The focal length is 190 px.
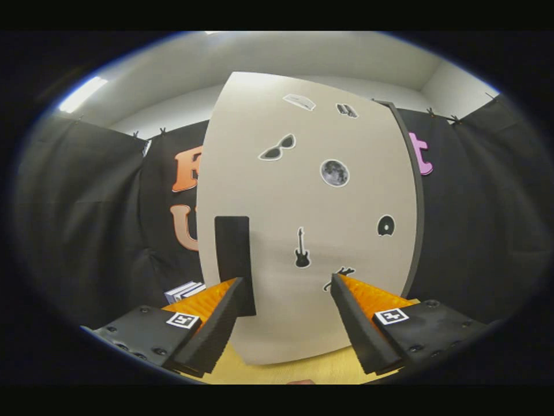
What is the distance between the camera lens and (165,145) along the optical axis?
1.078 m

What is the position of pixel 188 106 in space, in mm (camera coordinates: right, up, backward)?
(-976, 1270, -1610)

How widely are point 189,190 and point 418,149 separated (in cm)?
121.0

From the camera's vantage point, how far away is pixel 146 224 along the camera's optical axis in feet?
3.282

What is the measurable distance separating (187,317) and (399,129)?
481 millimetres

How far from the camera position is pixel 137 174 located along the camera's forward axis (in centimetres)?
103.1

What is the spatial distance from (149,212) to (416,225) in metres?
1.294

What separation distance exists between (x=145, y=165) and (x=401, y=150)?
142.0 cm

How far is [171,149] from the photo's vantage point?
3.445 ft

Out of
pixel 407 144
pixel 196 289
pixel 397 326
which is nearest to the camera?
pixel 397 326

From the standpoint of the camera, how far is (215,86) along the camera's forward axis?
1.587 meters

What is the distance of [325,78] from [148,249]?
2270mm

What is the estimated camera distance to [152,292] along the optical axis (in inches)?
36.33

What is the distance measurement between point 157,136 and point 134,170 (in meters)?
0.355

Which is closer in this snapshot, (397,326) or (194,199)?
(397,326)

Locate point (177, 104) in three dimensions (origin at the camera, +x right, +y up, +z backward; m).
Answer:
(-1.175, 1.386, -1.660)

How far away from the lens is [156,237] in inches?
39.00

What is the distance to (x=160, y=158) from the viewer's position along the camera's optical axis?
3.481ft

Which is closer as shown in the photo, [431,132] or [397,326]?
[397,326]

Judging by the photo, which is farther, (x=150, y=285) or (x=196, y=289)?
(x=150, y=285)

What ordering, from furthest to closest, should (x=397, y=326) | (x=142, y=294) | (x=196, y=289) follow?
(x=142, y=294), (x=196, y=289), (x=397, y=326)

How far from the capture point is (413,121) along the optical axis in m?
0.713

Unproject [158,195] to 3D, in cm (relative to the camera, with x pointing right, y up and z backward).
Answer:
(-74.2, 10.0, -101.5)
